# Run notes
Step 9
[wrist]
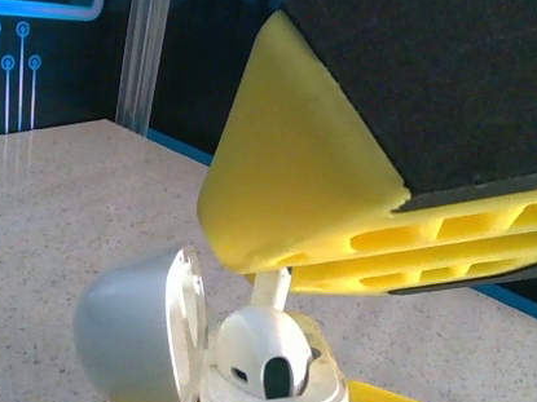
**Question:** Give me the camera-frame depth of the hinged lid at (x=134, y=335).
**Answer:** I'd say 60 mm.

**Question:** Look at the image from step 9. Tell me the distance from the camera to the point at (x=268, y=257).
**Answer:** Close to 80 mm.

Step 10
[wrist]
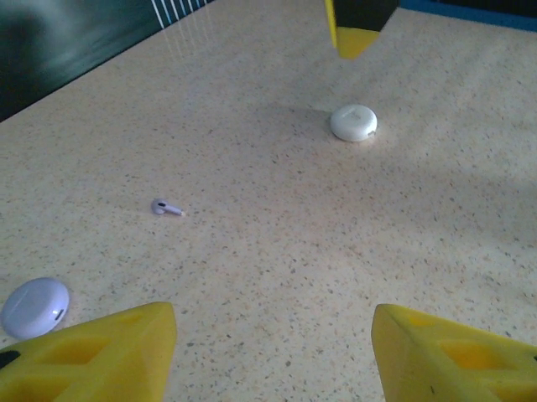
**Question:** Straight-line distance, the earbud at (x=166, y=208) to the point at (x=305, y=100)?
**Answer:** roughly 220 mm

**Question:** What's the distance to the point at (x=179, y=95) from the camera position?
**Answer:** Its depth is about 452 mm.

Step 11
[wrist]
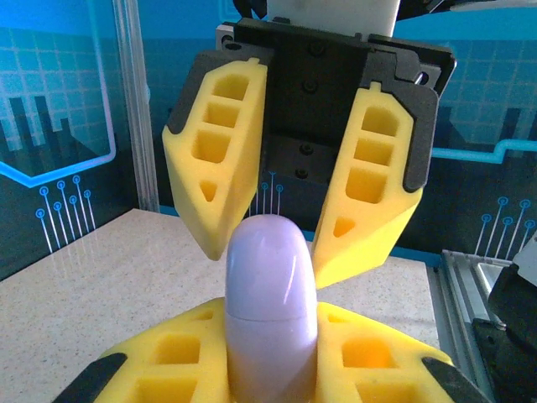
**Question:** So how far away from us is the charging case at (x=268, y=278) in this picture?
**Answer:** About 65 mm.

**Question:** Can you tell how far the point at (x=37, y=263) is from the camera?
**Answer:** Depth: 609 mm.

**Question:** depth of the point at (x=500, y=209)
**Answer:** 620 mm or so.

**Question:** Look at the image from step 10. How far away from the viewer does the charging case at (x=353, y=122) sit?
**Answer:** Roughly 347 mm from the viewpoint.

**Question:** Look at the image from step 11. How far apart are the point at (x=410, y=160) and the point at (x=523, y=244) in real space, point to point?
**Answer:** 707 mm or so.

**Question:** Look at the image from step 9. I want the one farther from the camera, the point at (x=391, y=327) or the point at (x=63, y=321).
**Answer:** The point at (x=391, y=327), by depth.

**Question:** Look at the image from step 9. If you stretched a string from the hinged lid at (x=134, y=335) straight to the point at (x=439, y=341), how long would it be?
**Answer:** Looks like 443 mm.

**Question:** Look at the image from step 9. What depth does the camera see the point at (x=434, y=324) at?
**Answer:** 480 mm.

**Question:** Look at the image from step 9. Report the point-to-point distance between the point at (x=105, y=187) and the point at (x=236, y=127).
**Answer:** They're about 514 mm apart.

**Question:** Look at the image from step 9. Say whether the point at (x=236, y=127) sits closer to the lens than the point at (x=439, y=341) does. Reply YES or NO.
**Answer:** YES

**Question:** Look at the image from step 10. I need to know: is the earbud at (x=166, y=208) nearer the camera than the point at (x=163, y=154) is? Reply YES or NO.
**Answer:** YES

